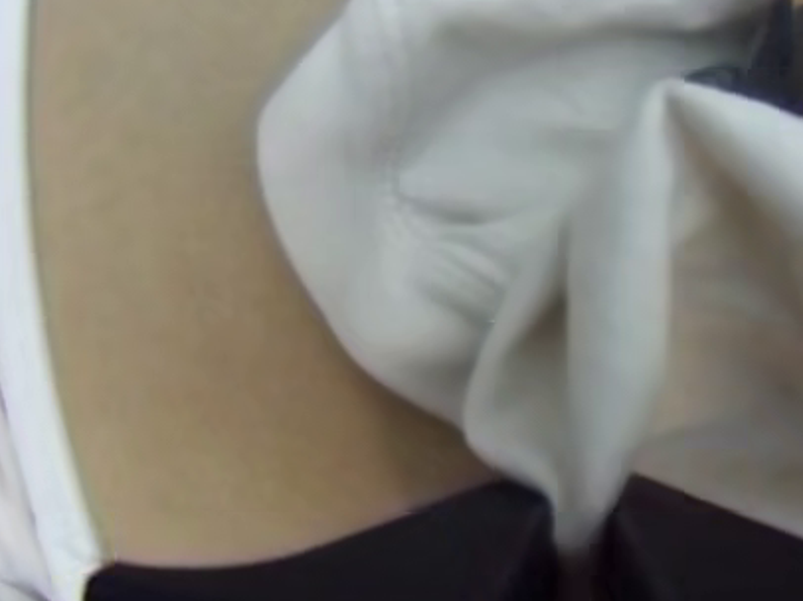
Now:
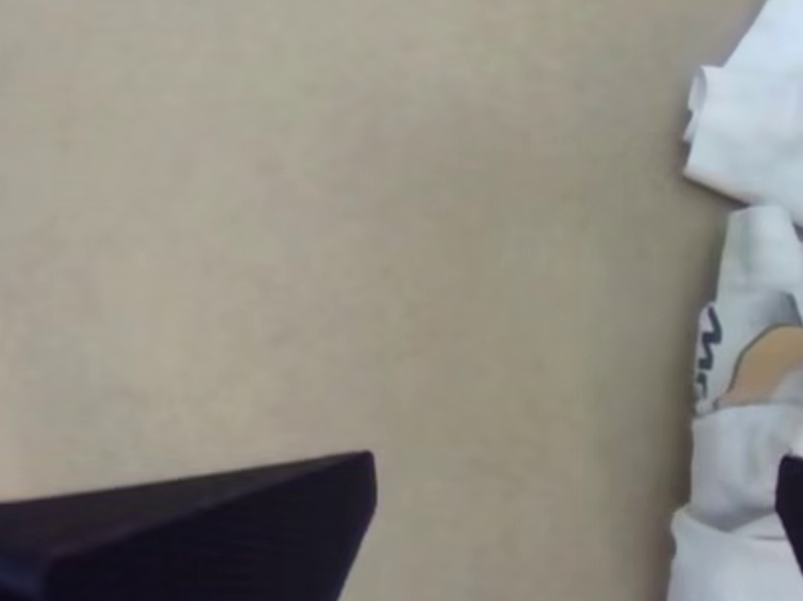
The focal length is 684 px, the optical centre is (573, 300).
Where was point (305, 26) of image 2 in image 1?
out of view
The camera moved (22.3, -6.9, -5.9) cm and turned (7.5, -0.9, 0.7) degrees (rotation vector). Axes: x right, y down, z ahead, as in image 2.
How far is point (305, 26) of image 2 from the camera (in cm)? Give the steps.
In image 1: out of view, so can't triangulate
Depth ≈ 24.8 cm
